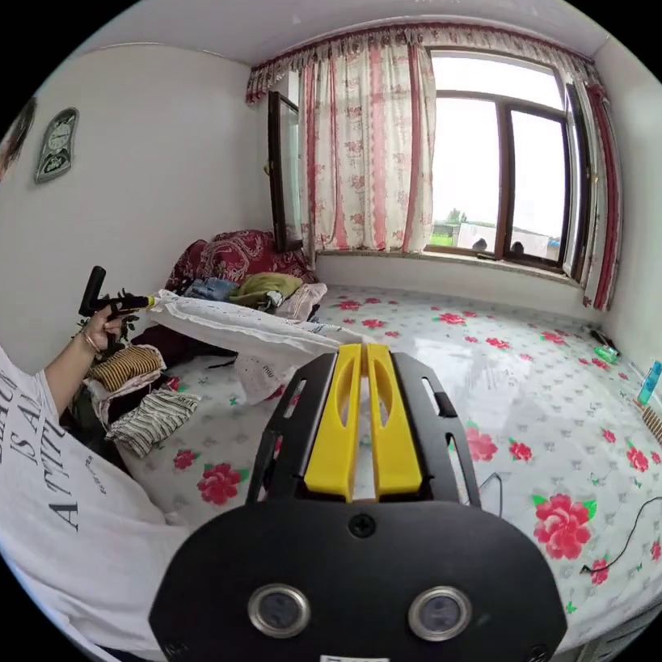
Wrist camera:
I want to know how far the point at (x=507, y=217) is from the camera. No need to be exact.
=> About 1.8 metres.
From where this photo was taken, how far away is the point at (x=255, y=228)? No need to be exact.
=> About 2.5 metres.
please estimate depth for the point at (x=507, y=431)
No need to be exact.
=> About 0.7 metres.
